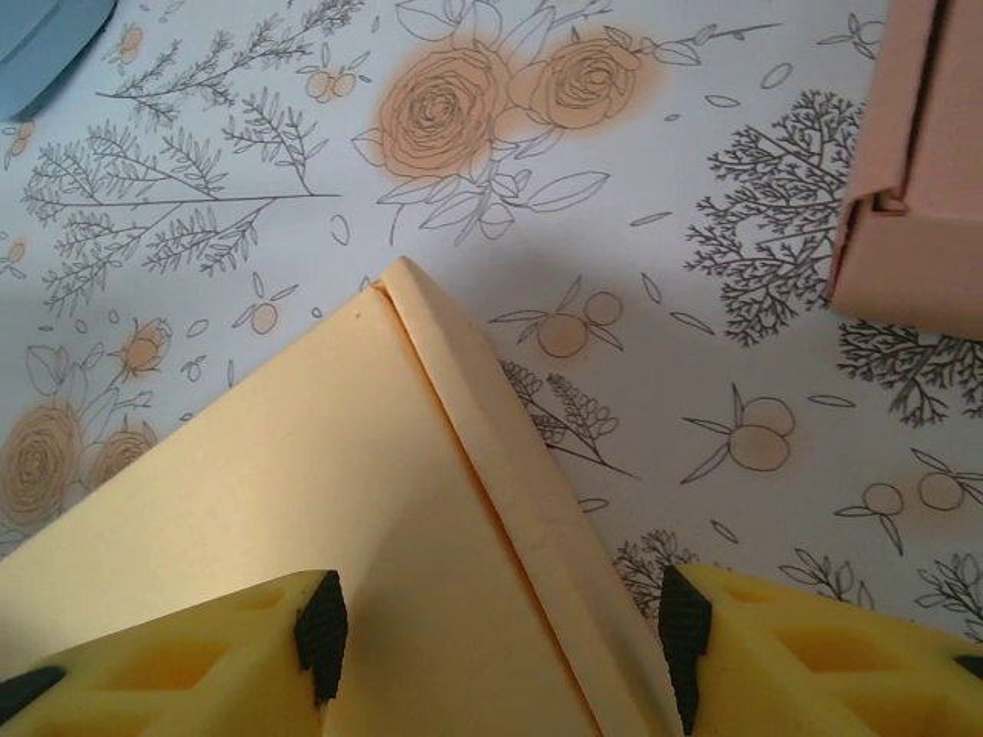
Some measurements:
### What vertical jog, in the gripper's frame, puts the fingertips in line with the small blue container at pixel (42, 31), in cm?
Go 9.2cm up.

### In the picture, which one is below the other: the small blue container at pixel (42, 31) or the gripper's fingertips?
The gripper's fingertips appear below the small blue container at pixel (42, 31) in the picture.

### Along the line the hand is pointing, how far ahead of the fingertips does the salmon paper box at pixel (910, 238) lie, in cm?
1.5cm from the fingertips.

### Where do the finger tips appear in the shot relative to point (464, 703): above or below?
The finger tips appear above point (464, 703) in the shot.

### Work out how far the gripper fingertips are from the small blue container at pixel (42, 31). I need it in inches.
Roughly 10.7in.

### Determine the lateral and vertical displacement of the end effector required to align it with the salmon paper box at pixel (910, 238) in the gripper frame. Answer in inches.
Move 2.3in right and 2.1in up.

